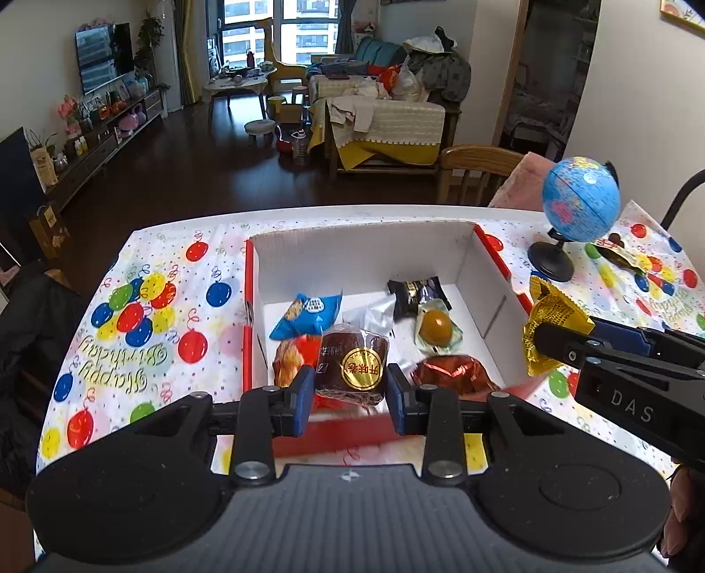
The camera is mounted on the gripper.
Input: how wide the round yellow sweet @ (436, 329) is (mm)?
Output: 39 mm.
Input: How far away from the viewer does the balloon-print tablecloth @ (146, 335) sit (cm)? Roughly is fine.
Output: 38 cm.
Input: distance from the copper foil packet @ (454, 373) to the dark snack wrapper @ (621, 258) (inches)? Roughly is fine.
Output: 22 in.
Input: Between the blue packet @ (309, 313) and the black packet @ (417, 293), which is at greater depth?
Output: The black packet.
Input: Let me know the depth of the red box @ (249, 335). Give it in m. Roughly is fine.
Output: 0.27 m.
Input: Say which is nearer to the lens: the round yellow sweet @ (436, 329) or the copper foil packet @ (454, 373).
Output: The copper foil packet.
